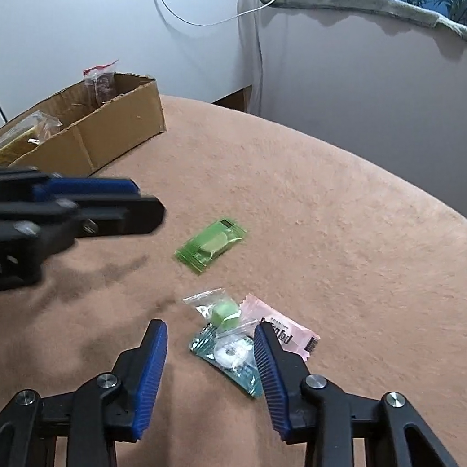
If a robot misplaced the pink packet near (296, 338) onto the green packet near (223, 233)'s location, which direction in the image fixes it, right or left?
right
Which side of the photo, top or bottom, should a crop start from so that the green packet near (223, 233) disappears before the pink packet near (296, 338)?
top
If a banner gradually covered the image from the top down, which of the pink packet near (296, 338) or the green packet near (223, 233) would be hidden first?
the green packet
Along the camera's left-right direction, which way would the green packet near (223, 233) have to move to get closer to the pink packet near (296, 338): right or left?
right
